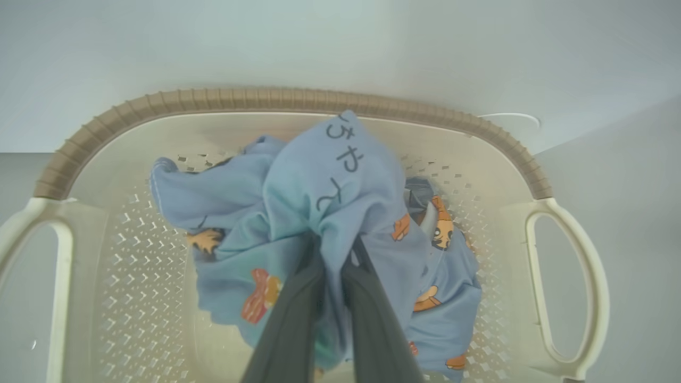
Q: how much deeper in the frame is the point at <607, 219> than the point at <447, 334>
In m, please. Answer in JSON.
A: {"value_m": 0.130}
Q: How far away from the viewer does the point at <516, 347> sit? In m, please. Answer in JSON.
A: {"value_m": 0.191}
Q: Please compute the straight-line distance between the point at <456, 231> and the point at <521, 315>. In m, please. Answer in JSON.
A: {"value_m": 0.075}
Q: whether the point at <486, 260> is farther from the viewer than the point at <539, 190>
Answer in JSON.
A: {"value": true}
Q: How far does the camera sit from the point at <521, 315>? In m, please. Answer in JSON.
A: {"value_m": 0.192}
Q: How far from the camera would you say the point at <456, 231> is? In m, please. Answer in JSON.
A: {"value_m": 0.214}
